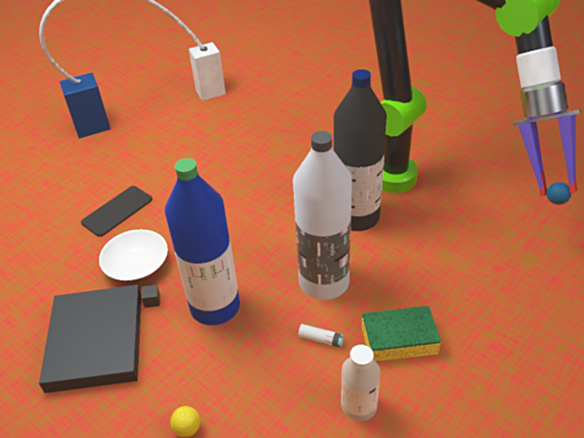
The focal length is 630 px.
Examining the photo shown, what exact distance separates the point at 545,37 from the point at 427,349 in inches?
20.19

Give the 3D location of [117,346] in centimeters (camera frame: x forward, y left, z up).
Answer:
(99.5, 27.9, -20.4)

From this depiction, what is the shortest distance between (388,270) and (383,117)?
0.27m

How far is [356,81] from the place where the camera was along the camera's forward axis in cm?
100.7

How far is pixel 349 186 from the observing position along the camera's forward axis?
93.9 cm

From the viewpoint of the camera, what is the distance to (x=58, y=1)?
4.068 feet

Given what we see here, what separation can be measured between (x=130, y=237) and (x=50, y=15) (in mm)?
1105

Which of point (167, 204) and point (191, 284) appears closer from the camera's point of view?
point (167, 204)

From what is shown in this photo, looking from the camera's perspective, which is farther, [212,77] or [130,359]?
[212,77]

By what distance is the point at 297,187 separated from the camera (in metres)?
0.94

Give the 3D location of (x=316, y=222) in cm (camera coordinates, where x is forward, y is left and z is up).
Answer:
(95.6, -3.6, -0.5)

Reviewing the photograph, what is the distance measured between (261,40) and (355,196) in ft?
2.57

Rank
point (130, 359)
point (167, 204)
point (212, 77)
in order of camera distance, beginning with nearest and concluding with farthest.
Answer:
point (167, 204) → point (130, 359) → point (212, 77)

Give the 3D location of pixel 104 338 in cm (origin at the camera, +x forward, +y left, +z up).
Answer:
(100.6, 30.3, -19.4)

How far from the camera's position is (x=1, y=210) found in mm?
1288

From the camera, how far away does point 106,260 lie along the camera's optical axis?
3.755 feet

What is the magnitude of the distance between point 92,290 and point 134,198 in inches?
10.34

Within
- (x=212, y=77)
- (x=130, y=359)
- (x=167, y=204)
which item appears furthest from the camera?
(x=212, y=77)

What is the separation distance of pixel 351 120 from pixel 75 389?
61.4 cm

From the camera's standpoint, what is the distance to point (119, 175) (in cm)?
135.1

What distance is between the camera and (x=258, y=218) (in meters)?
1.23

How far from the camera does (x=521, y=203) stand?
4.040ft

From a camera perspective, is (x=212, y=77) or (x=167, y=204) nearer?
(x=167, y=204)
